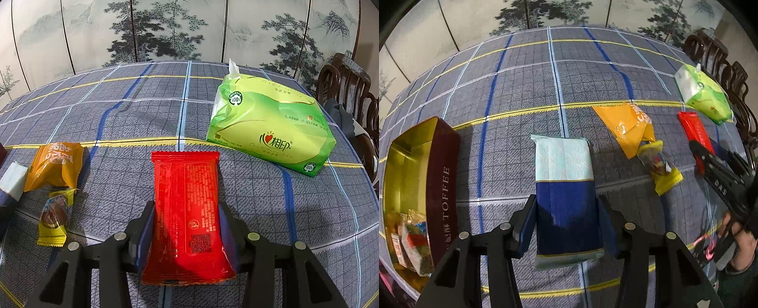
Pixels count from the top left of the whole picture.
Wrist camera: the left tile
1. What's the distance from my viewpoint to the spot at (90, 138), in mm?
179 millimeters from the camera.
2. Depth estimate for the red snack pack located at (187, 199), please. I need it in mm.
111 millimeters.
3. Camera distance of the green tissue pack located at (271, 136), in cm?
Depth: 13.3 centimeters.
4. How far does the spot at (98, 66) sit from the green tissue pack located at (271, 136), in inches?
Estimated: 42.1 inches.
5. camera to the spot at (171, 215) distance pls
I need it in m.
It's roughly 0.102 meters from the lens.
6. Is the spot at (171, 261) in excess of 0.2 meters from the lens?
Nope
